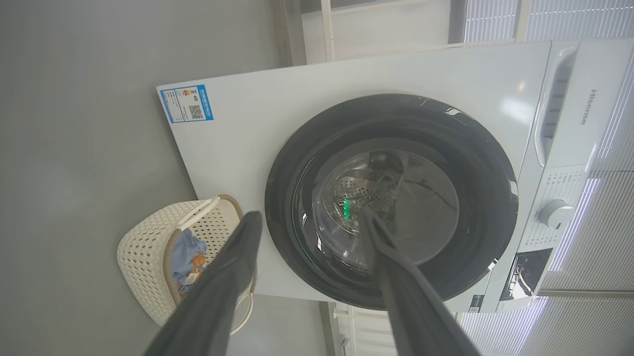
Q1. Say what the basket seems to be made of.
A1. Plastic

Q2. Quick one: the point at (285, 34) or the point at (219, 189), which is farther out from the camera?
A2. point at (285, 34)

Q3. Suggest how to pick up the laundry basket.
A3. Grip it by its handle and lift gently.

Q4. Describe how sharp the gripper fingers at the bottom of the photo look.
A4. Blurry and out of focus.

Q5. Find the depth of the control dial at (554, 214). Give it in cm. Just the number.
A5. 44.2

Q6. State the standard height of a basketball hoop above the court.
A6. 10 feet (about 3.05 m)

